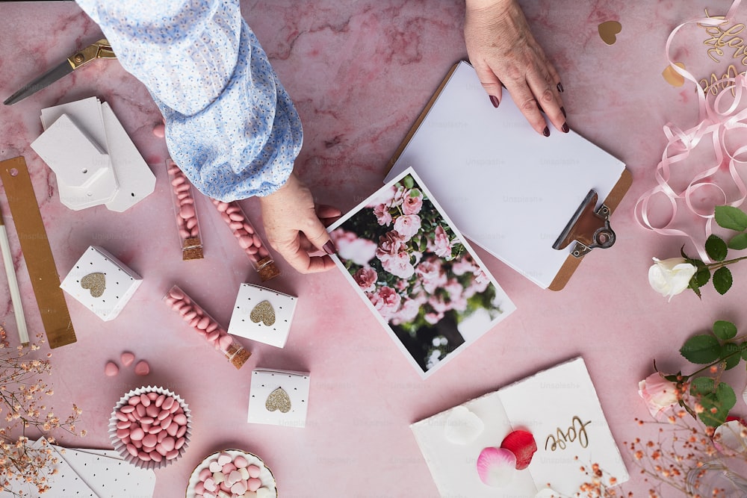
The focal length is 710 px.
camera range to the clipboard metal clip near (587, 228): 30.5 inches
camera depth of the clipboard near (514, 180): 31.0 inches
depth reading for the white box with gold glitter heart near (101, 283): 30.6 inches
